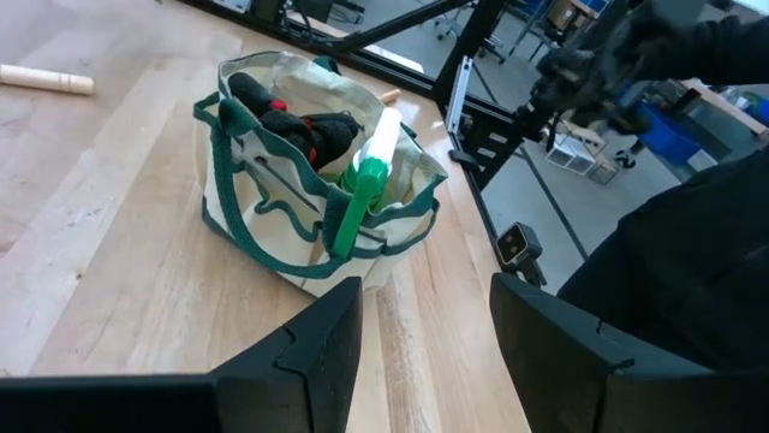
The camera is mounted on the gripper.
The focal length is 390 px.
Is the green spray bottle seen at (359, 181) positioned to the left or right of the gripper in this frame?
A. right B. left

B.

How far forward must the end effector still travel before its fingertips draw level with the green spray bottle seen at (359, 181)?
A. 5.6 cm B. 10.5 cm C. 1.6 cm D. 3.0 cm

B.

